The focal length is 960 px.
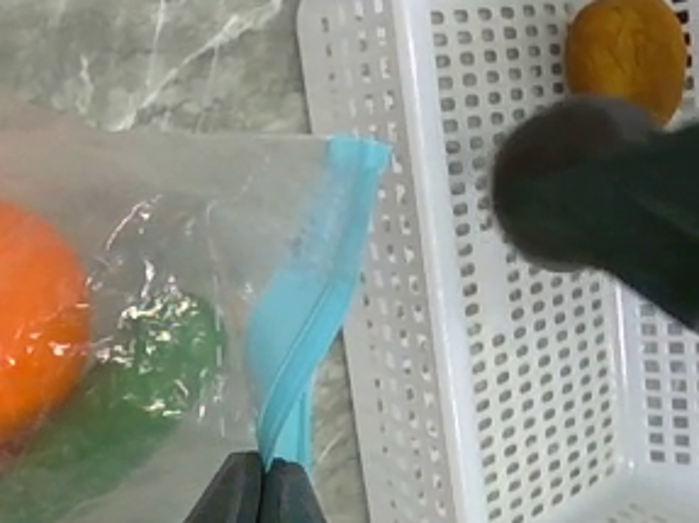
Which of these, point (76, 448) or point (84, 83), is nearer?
point (76, 448)

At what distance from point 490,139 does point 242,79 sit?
0.136m

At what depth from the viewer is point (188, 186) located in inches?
13.39

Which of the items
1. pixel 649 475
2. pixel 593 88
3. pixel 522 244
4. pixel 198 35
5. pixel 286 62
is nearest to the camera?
pixel 522 244

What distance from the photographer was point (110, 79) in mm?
343

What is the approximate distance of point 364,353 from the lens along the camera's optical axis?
1.265 feet

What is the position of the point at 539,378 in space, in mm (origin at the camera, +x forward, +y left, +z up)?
(487, -96, -60)

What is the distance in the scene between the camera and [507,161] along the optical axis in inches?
13.07

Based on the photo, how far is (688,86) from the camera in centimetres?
49.3

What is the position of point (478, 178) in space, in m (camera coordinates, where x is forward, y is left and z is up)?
(0.457, -0.060, 0.038)

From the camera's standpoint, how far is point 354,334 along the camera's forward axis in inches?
15.38

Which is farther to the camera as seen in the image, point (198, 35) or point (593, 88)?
point (593, 88)

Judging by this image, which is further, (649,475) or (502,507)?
(649,475)

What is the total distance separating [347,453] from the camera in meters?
0.412

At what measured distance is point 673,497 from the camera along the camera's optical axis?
0.516m

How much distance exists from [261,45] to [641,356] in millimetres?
276

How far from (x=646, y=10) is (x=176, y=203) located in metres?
0.251

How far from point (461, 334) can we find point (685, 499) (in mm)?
272

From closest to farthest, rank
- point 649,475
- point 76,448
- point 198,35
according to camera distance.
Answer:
point 76,448 < point 198,35 < point 649,475

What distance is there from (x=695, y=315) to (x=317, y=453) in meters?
0.180

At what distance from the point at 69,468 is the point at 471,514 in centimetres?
13.2

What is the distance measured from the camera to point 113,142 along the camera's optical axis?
334 mm

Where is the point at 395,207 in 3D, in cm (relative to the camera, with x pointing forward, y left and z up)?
(32.4, -1.5, 1.7)
